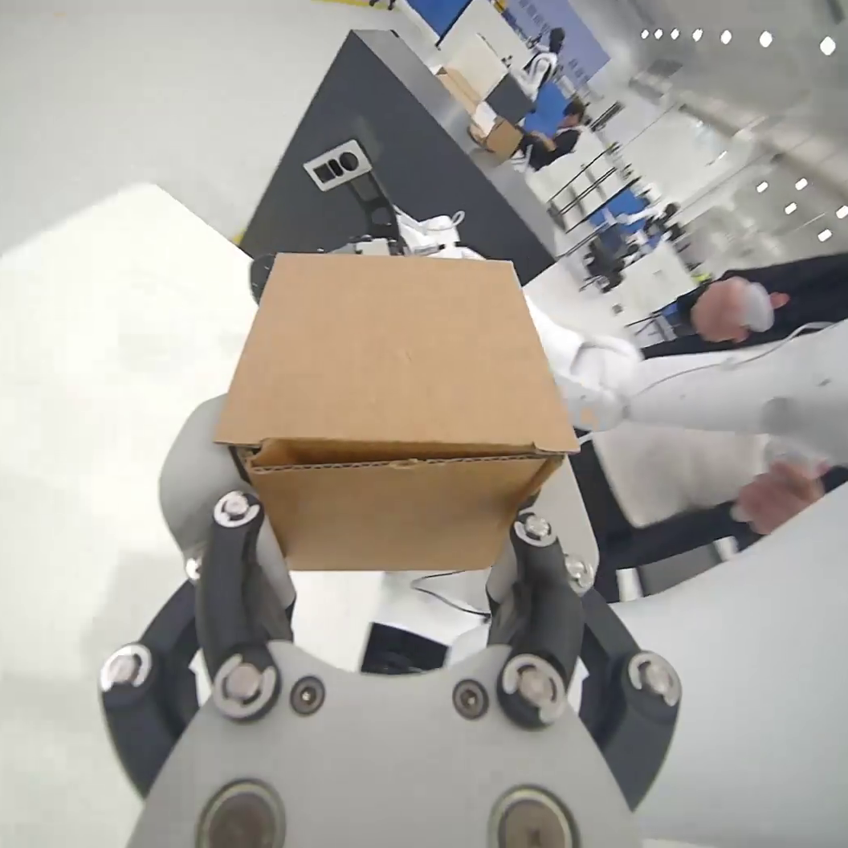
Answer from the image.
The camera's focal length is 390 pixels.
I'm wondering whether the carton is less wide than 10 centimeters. yes
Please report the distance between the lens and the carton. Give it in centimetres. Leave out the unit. 9.5
